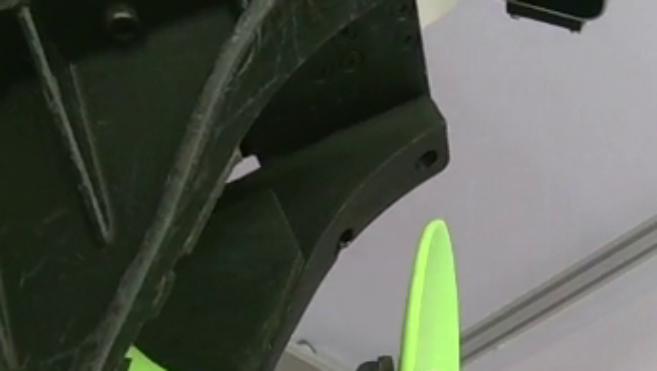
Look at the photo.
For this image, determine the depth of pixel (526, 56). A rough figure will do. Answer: 79 cm
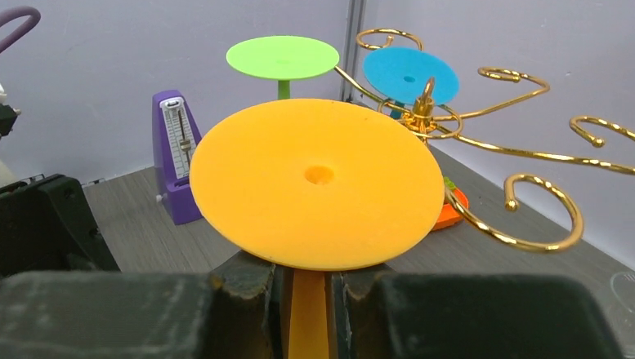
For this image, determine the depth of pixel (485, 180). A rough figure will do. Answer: 71 cm
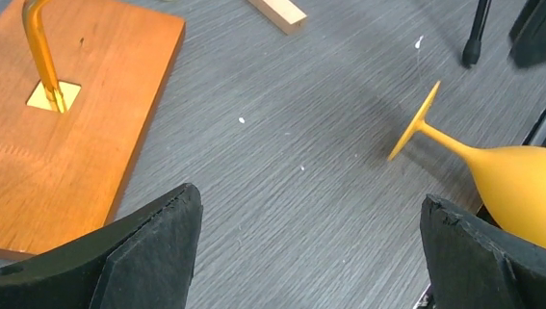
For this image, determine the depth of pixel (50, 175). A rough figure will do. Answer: 26 cm
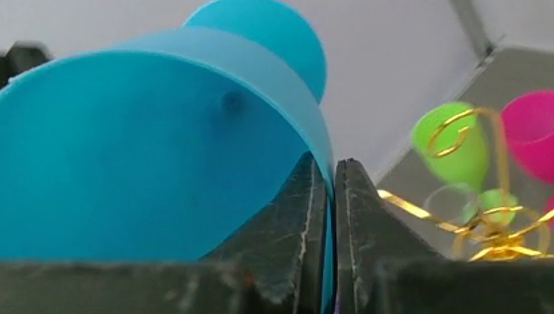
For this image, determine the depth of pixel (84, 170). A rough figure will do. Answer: 15 cm
